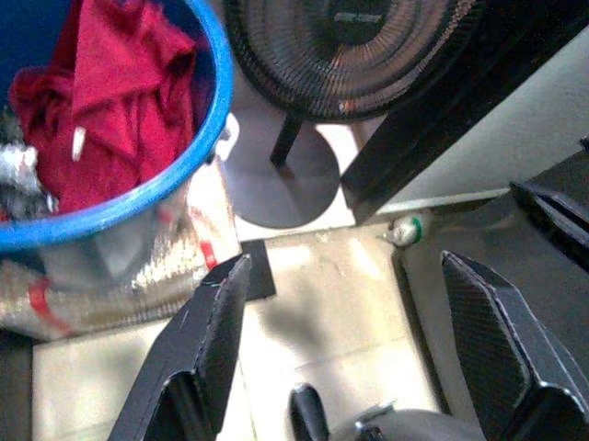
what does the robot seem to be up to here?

It's hard to be sure, but the open gripper is over the floor, perhaps about to pick up something lying there.

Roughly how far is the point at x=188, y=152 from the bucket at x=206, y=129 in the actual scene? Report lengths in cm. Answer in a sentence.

distance from the point at x=188, y=152 to the bucket at x=206, y=129 is roughly 2.6 cm

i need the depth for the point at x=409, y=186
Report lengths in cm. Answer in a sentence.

Looking through the camera, the point at x=409, y=186 is about 80.2 cm away.

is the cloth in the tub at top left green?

No, the cloth in that tub is dark red.

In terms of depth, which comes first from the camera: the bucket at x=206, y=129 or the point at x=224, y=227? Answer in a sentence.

Out of the bucket at x=206, y=129 and the point at x=224, y=227, closest to the camera is the bucket at x=206, y=129.

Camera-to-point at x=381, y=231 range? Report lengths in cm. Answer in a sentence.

Judging by eye, the point at x=381, y=231 is 101.4 cm from the camera.

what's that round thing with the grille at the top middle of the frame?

It's an electric fan on a round base.

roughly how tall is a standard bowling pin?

About 38 cm (15 inches)

